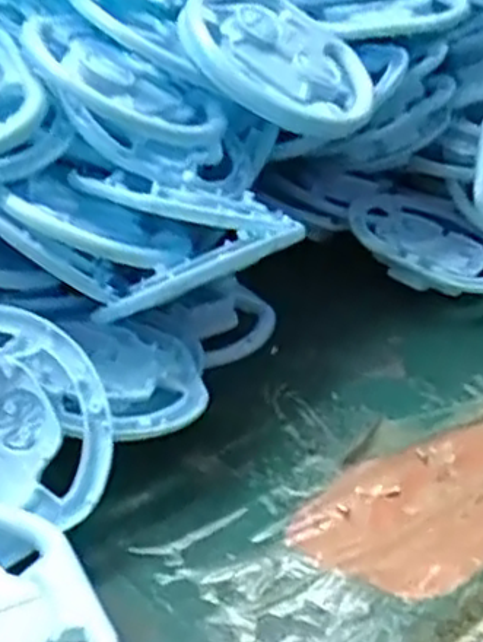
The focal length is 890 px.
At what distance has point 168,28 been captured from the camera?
459 millimetres

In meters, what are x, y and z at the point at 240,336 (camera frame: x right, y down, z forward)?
(-0.001, 0.009, 0.494)

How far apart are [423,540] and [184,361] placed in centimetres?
13.6

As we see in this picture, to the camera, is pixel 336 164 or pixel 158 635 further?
pixel 336 164

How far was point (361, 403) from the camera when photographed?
17.41 inches

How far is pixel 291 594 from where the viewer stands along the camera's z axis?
33.6 cm

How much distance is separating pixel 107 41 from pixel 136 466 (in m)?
0.201

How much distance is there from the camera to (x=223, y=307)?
0.487m

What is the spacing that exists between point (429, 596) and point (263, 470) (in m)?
0.092

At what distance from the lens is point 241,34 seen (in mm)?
433

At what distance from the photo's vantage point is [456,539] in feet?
1.209

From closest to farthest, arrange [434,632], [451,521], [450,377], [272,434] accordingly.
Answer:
1. [434,632]
2. [451,521]
3. [272,434]
4. [450,377]

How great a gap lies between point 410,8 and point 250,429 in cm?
27.1

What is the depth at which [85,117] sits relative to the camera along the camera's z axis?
1.306 ft

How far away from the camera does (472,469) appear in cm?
40.6

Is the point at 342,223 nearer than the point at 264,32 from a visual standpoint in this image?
No

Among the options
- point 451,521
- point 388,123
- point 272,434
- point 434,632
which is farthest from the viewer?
point 388,123

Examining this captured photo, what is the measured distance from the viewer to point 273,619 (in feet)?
1.066

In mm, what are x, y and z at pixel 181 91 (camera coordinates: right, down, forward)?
(-30, -113, 438)

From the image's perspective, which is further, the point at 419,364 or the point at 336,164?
the point at 336,164

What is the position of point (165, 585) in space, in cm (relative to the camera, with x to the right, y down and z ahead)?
(-2.9, 10.1, 33.6)

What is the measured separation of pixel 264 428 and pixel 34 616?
0.158 meters

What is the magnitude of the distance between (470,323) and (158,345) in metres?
0.196
